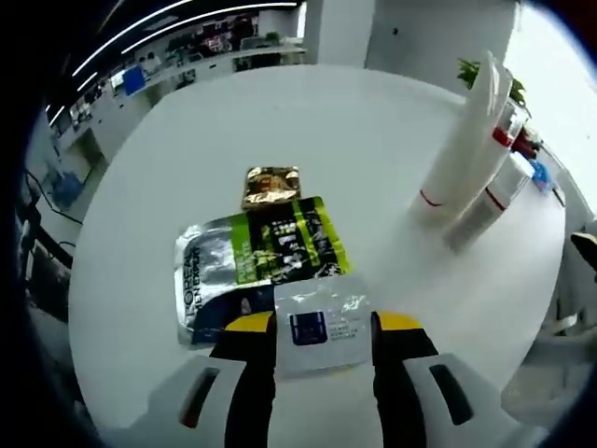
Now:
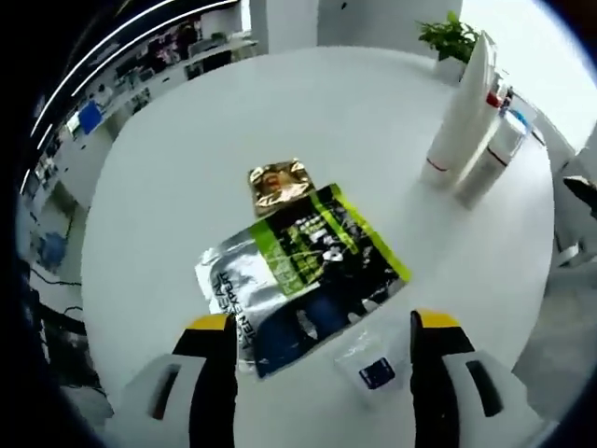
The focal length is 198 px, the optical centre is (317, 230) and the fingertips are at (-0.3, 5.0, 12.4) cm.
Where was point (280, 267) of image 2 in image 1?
[243, 258]
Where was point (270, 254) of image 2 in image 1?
[239, 244]
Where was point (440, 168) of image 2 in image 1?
[431, 202]
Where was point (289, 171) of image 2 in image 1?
[284, 177]
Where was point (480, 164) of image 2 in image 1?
[475, 204]
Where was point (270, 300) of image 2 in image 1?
[225, 282]
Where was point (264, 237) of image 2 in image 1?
[240, 228]
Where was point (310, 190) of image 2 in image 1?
[294, 198]
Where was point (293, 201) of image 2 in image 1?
[276, 203]
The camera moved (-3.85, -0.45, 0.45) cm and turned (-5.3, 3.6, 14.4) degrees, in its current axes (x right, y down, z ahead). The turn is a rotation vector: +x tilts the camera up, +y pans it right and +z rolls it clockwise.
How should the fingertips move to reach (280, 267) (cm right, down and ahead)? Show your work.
In image 1: (243, 258)
Lens distortion: too large to triangulate
Estimated depth ~ 15.5 cm
Right of the camera = (x - centre x) * depth / focal length = (280 - 317) * 15.5 / 198 = -2.9 cm
Down from the camera = (y - centre y) * depth / focal length = (267 - 230) * 15.5 / 198 = 2.9 cm
Offset = (right, down, depth) - fingertips = (-2.9, 2.9, 15.5) - (-0.3, 5.0, 12.4) = (-2.6, -2.1, 3.1) cm
Between the fingers? no
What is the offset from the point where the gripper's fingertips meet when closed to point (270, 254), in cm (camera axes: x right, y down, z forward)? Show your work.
In image 1: (239, 244)
Lens distortion: too large to triangulate
Estimated depth ~ 16.1 cm
Right of the camera = (x - centre x) * depth / focal length = (270 - 317) * 16.1 / 198 = -3.8 cm
Down from the camera = (y - centre y) * depth / focal length = (254 - 230) * 16.1 / 198 = 2.0 cm
Offset = (right, down, depth) - fingertips = (-3.8, 2.0, 16.1) - (-0.3, 5.0, 12.4) = (-3.5, -3.0, 3.7) cm
Between the fingers? no
